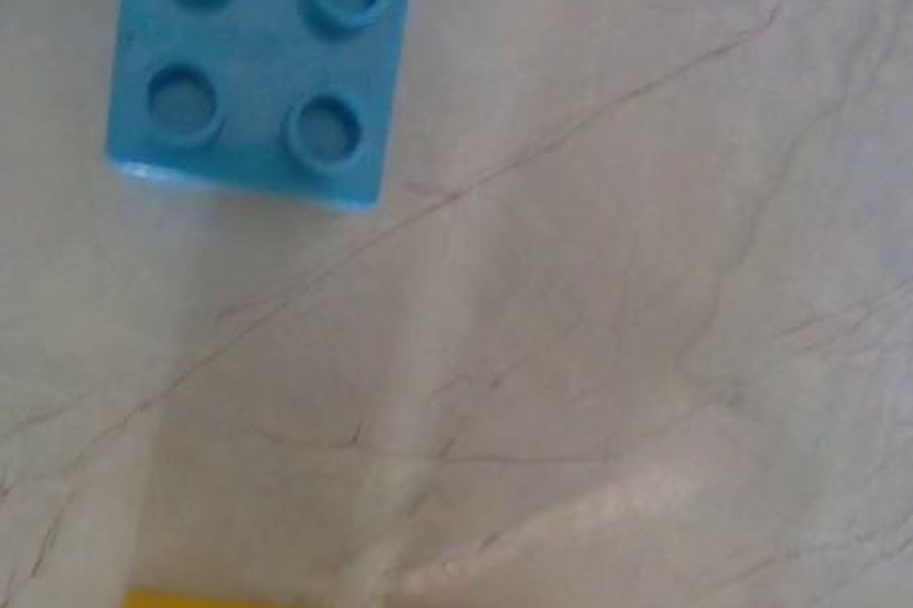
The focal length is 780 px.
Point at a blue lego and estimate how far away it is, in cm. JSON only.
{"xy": [266, 50], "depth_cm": 8.6}
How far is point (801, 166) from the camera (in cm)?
12.7
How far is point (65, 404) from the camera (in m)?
0.106
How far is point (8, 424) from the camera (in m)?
0.105
